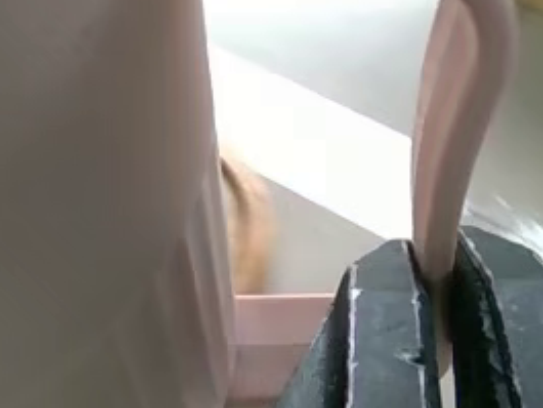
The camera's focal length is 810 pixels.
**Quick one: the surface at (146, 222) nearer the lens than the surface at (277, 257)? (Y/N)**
Y.

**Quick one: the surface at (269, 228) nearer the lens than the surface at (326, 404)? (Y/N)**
N.

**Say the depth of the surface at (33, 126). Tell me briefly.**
Roughly 7.0 centimetres.

